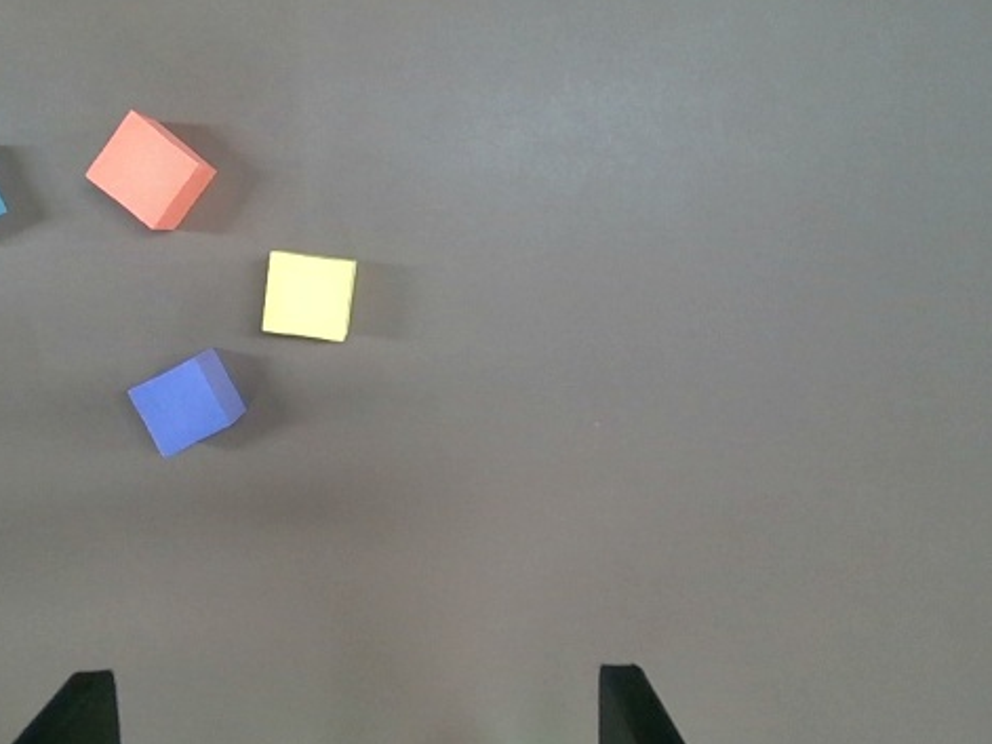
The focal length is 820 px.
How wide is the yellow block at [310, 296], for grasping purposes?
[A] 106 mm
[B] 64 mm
B
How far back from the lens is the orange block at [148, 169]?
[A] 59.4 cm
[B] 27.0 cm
A
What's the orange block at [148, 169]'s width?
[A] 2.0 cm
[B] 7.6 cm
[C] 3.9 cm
B
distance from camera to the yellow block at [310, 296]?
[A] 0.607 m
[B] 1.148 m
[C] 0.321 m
A
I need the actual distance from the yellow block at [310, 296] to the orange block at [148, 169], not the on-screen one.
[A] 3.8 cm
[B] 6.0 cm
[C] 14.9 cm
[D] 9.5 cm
C
